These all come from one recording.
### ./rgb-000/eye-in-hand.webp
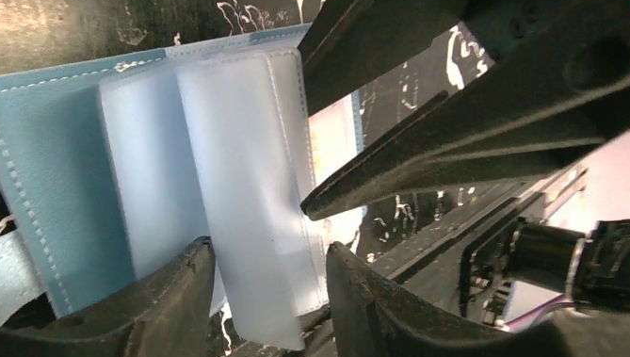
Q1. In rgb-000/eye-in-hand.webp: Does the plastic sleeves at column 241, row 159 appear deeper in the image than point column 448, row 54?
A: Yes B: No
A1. B: No

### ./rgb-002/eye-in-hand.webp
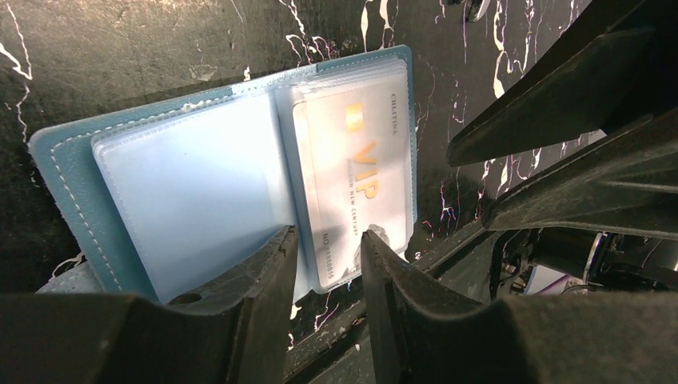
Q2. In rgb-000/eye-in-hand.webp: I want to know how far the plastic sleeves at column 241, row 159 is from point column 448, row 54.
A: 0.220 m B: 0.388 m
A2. A: 0.220 m

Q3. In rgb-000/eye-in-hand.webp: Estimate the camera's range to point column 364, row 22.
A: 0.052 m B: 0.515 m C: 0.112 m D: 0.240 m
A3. C: 0.112 m

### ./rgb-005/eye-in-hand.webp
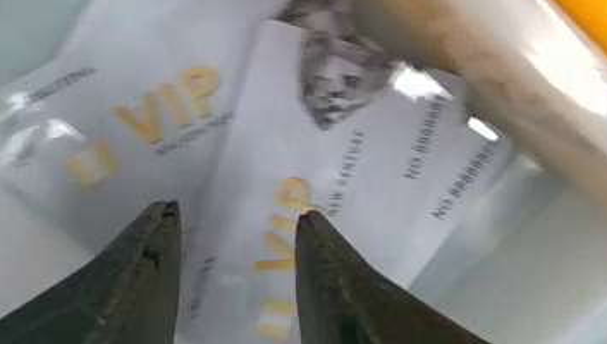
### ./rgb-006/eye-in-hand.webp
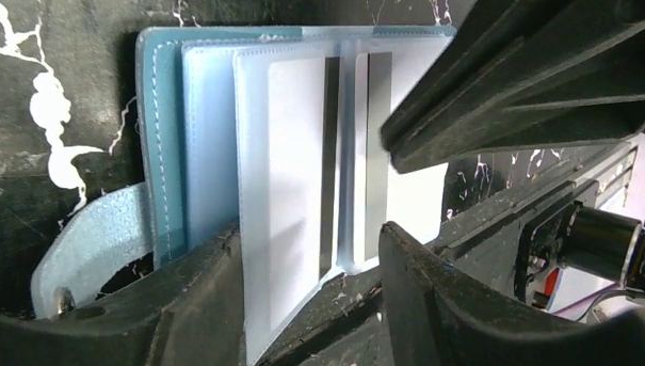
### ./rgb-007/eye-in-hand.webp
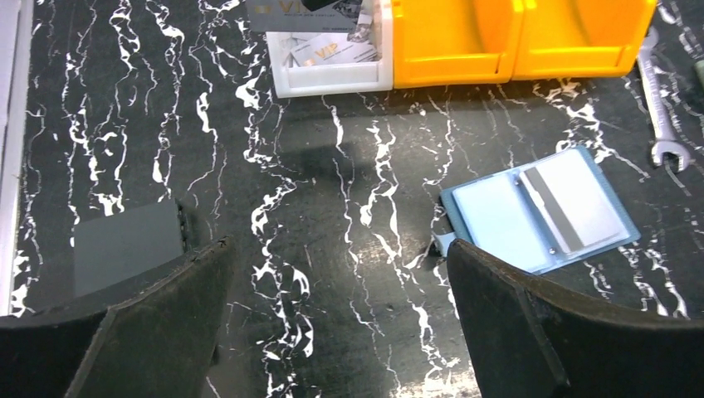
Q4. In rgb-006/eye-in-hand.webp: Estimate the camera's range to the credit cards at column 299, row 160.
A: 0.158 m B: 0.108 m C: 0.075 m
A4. A: 0.158 m

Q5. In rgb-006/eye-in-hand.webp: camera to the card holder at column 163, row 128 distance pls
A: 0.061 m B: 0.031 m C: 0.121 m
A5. C: 0.121 m

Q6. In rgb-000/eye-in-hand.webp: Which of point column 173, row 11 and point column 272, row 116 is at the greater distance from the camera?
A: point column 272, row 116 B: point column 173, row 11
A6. B: point column 173, row 11

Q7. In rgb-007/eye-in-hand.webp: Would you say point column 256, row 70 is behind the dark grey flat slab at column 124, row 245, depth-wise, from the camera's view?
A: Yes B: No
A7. A: Yes

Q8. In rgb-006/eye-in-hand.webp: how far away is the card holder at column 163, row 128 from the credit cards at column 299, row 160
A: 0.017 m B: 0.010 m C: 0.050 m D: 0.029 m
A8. C: 0.050 m

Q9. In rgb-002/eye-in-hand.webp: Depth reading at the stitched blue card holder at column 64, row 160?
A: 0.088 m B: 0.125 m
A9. A: 0.088 m

